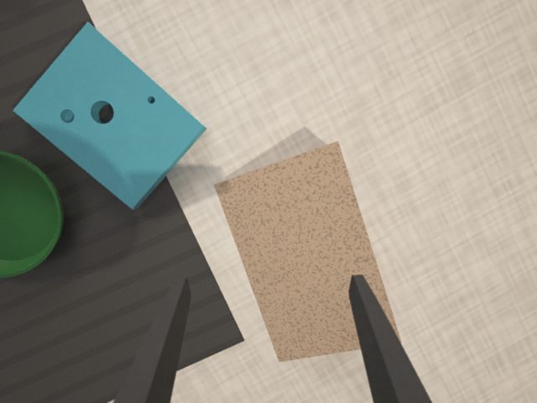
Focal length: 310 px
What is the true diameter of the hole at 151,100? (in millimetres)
4 millimetres
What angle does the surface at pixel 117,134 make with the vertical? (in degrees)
90 degrees
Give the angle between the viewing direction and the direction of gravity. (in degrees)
7 degrees
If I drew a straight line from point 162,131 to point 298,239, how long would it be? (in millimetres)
109 millimetres
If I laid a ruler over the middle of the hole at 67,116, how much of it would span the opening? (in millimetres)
8 millimetres
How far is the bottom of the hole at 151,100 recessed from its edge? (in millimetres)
5 millimetres
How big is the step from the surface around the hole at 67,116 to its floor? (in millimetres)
4 millimetres
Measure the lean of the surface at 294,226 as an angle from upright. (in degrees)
72 degrees
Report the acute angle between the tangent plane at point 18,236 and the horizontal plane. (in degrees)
0 degrees
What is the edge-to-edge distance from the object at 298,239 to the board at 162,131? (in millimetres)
27 millimetres
